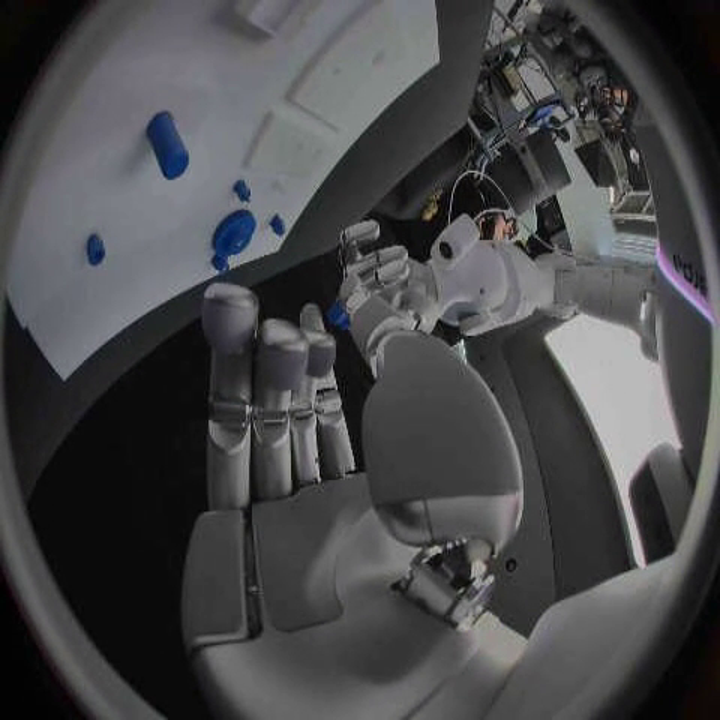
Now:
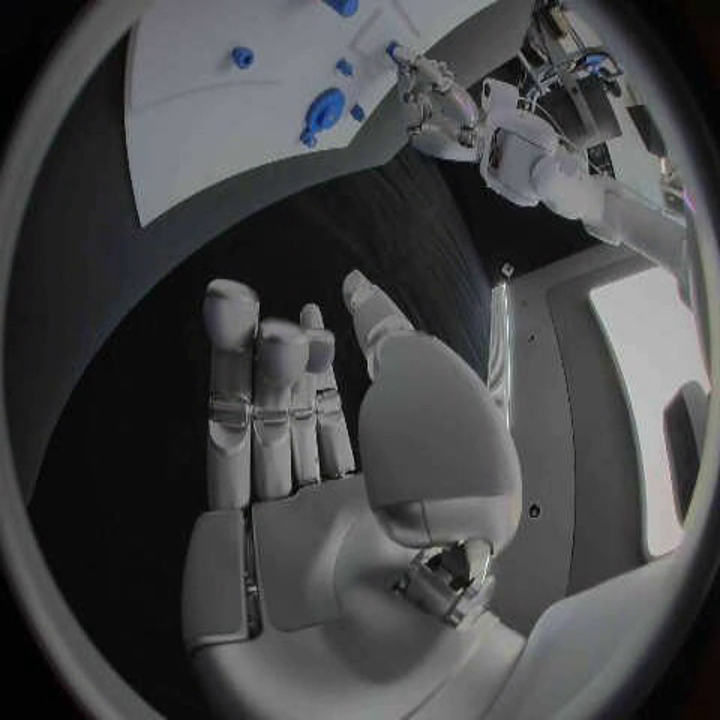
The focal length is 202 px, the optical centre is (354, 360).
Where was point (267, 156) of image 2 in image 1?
[175, 291]
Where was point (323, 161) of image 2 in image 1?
[249, 269]
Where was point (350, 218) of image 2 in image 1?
[299, 302]
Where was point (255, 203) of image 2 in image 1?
[178, 324]
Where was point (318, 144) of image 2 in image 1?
[236, 261]
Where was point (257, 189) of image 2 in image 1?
[175, 314]
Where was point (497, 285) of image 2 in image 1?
[454, 344]
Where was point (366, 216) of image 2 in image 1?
[317, 298]
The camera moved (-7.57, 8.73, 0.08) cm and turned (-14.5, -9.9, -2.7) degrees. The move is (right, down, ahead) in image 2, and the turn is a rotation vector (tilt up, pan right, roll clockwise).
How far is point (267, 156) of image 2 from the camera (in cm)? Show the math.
Same point in image 1: (175, 291)
Lens distortion: too large to triangulate
Depth ≈ 20.4 cm
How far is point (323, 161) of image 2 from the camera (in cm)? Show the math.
Same point in image 1: (249, 269)
Lens distortion: too large to triangulate
Depth ≈ 34.0 cm
